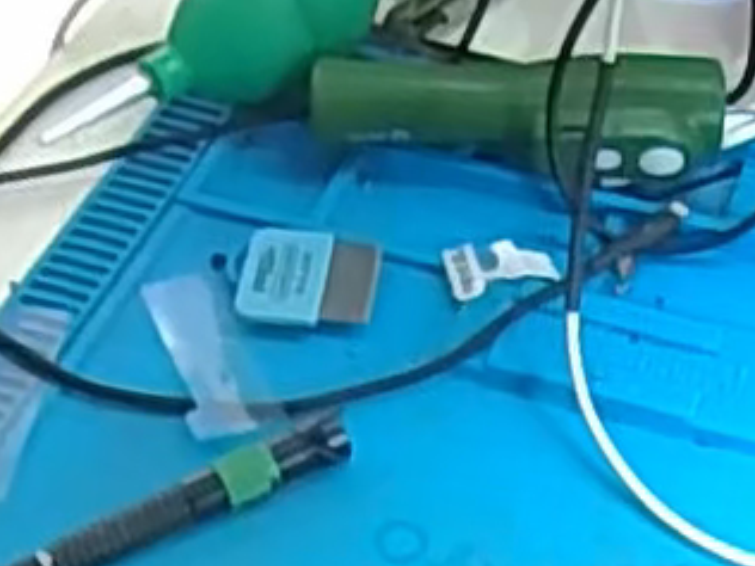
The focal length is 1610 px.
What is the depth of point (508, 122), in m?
0.527
